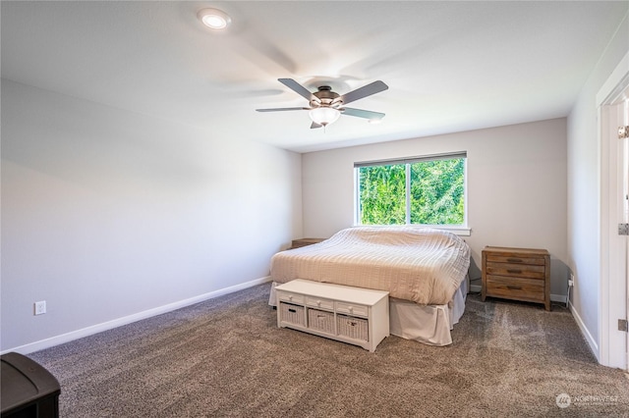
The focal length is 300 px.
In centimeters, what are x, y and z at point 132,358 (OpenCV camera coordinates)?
(-148, 121, 243)

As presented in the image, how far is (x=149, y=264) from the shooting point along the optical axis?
11.2 feet

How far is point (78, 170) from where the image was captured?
2852 mm

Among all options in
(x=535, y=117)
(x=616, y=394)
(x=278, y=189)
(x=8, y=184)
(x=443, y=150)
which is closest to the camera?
(x=616, y=394)

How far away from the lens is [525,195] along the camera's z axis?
12.8ft

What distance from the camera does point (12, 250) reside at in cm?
247

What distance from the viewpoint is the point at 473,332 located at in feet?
9.11

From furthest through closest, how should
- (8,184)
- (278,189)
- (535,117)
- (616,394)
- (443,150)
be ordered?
(278,189)
(443,150)
(535,117)
(8,184)
(616,394)

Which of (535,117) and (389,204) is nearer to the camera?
(535,117)

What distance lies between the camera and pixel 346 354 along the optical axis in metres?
2.42

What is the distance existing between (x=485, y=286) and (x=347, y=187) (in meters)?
2.56

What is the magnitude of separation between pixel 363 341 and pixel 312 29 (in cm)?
234

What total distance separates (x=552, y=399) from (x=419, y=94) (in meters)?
2.52

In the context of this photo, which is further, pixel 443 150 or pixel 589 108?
pixel 443 150

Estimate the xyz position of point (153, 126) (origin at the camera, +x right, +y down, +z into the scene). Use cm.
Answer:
(-186, -96, 346)

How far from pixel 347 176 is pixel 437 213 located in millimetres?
1607

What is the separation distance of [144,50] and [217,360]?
2341mm

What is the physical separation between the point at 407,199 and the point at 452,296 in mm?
2336

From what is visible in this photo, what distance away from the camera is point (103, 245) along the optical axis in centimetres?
303

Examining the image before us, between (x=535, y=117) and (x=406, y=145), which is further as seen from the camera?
(x=406, y=145)

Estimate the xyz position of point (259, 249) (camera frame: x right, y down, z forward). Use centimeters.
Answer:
(-88, 66, 484)

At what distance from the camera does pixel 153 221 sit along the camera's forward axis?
3449 mm

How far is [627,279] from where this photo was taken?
2086 mm
